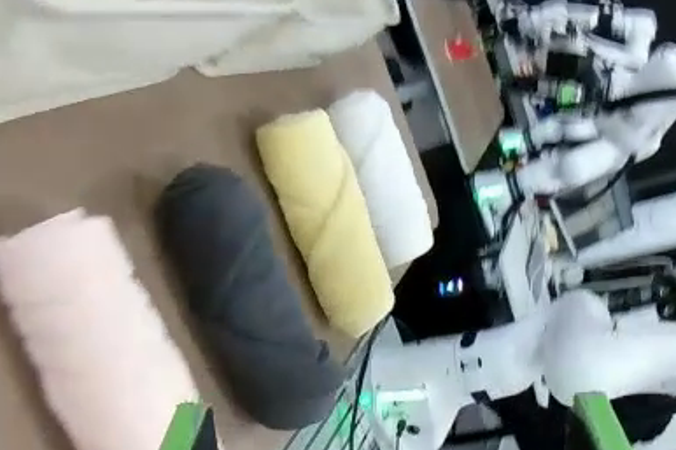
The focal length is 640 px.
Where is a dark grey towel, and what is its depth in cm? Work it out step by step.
Position in the image: (282, 375)
Endpoints: (183, 173), (305, 425)
Apparent size = √((305 − 183)² + (425 − 173)²) = 280 px
Physical size ≈ 20.6 cm
Distance = focal length × physical size ÷ apparent size = 640 × 20.6 ÷ 280 = 47.1 cm
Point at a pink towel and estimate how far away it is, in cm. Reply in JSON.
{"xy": [114, 375], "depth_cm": 29.7}
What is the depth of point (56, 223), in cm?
28.9
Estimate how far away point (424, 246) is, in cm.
78.1
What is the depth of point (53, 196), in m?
0.361
